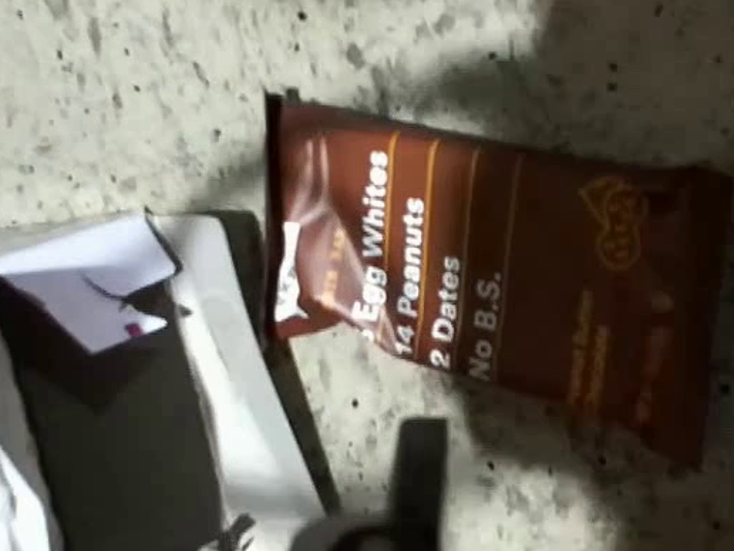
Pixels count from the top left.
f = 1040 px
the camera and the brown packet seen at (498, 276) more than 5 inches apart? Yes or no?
yes
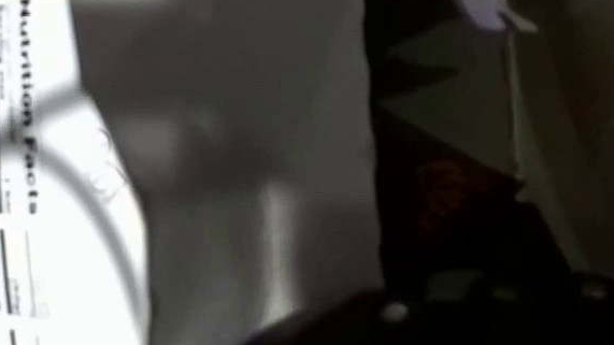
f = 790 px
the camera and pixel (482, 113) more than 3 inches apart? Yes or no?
yes
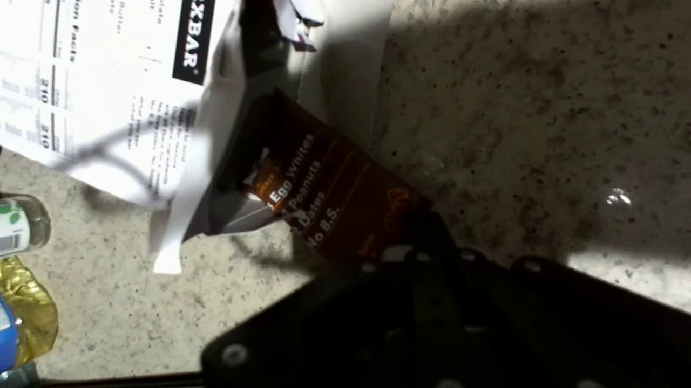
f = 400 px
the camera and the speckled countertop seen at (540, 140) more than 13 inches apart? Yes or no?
no
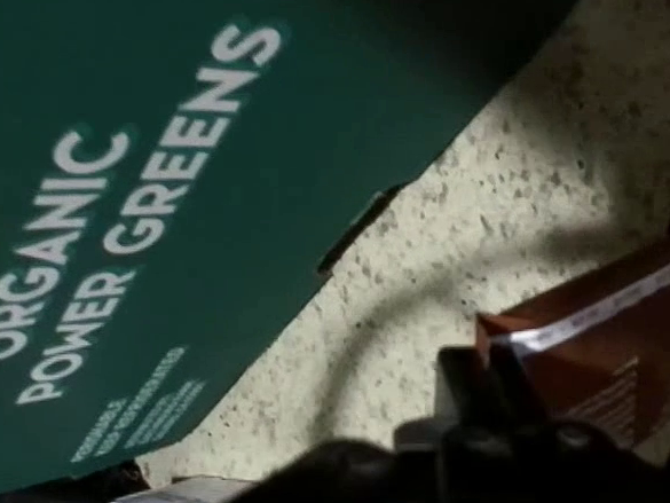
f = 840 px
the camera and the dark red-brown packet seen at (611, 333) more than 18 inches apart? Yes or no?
no
